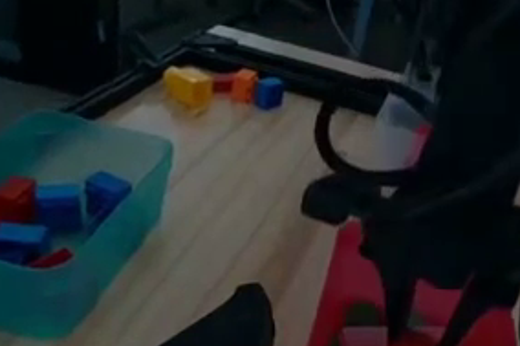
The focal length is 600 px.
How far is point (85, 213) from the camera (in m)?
0.472
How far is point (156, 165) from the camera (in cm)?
45.2
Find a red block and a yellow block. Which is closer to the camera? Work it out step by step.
Red block: pixel (13, 196), depth ~ 44.2 cm
Yellow block: pixel (189, 83), depth ~ 68.8 cm
Compare the depths: 44.2 < 68.8
Closer to the camera: red block
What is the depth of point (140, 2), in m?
3.417
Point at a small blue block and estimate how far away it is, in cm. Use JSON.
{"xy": [270, 88], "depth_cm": 72.1}
